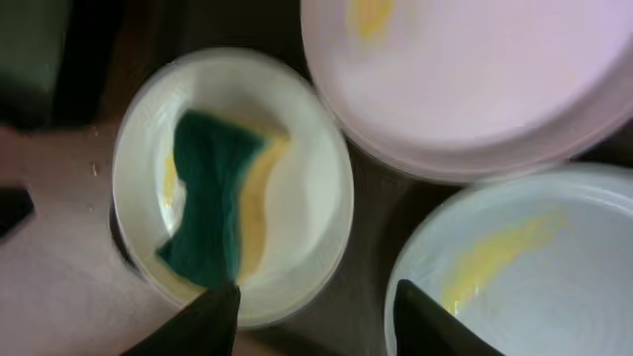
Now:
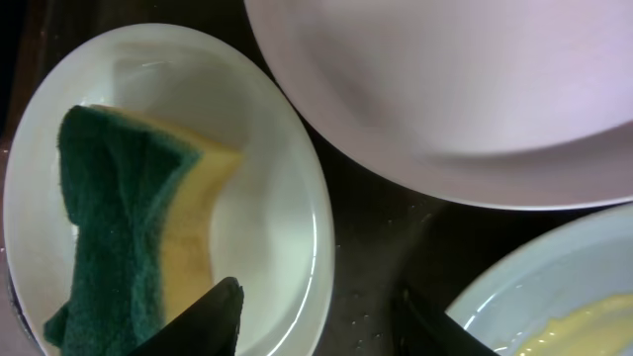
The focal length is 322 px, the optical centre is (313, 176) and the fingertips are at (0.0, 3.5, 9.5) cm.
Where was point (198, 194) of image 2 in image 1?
[263, 167]
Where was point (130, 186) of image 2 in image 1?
[224, 161]
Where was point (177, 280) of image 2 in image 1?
[249, 221]
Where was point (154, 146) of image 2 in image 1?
[243, 138]
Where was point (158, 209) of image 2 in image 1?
[243, 175]
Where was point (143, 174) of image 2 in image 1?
[235, 154]
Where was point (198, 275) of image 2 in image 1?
[258, 220]
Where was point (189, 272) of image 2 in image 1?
[254, 217]
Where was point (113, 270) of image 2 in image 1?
[208, 213]
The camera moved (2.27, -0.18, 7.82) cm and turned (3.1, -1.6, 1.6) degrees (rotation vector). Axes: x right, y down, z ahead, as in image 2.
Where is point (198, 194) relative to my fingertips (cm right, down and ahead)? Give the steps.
In image 1: (263, 167)
Lens distortion: small
Without the rotation = (263, 167) rotated by (-3.1, 1.6, -1.6) degrees = (272, 186)
Parallax in x = 272 - 198 = 74 px
Pixels from centre = 272 - 313 = -41 px
Depth = (focal length * move right - pixels from centre * move ahead) / parallax = (322 * 2.27 - (-41) * 7.82) / 74 = (730.94 - (-320.62)) / 74 = 1051.56 / 74 = 14.2 cm
Right of the camera = (x - centre x) * depth / focal length = (198 - 313) * 14.2 / 322 = -5.1 cm
Down from the camera = (y - centre y) * depth / focal length = (194 - 176) * 14.2 / 322 = 0.8 cm
Offset = (right, down, depth) - fingertips = (-5.1, 0.8, 14.2) - (0.0, 3.5, 9.5) = (-5.1, -2.7, 4.7) cm
Between the fingers? no
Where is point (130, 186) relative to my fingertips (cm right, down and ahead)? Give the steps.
In image 1: (224, 161)
Lens distortion: small
Without the rotation = (224, 161) rotated by (-3.1, 1.6, -1.6) degrees = (234, 181)
Parallax in x = 234 - 130 = 104 px
Pixels from centre = 234 - 313 = -79 px
Depth = (focal length * move right - pixels from centre * move ahead) / parallax = (322 * 2.27 - (-79) * 7.82) / 104 = (730.94 - (-617.78)) / 104 = 1348.72 / 104 = 13.0 cm
Right of the camera = (x - centre x) * depth / focal length = (130 - 313) * 13.0 / 322 = -7.4 cm
Down from the camera = (y - centre y) * depth / focal length = (186 - 176) * 13.0 / 322 = 0.4 cm
Offset = (right, down, depth) - fingertips = (-7.4, 0.4, 13.0) - (0.0, 3.5, 9.5) = (-7.4, -3.1, 3.5) cm
Between the fingers? no
